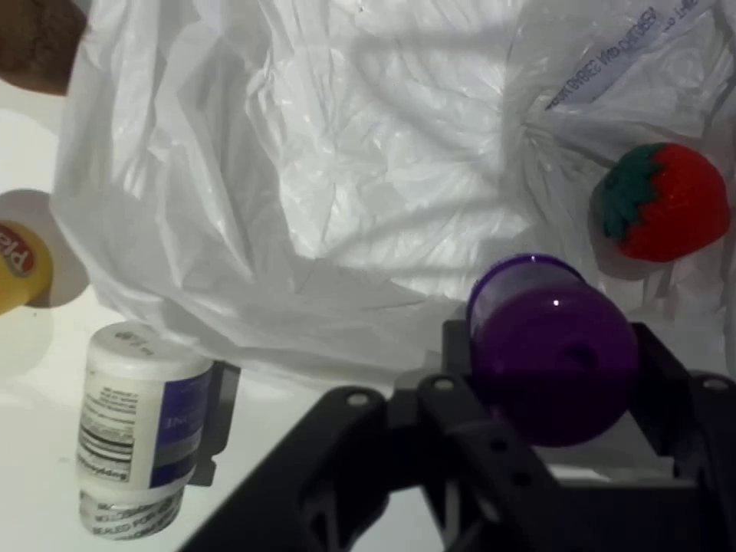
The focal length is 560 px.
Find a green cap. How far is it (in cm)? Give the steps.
Position in the image: (628, 195)
Opposite edges: (602, 229), (660, 143)
Size in the image = √((660 - 602)² + (229 - 143)²) = 104 px
Actual size ≈ 3.8 cm
Distance = focal length · actual size / size in the image = 560 · 3.8 / 104 = 20.5 cm
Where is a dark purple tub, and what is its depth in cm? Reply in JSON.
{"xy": [552, 361], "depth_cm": 14.5}
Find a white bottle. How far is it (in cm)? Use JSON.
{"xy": [142, 430], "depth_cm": 21.7}
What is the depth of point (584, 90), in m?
0.223
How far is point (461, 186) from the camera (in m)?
0.237
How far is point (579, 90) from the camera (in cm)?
22.2
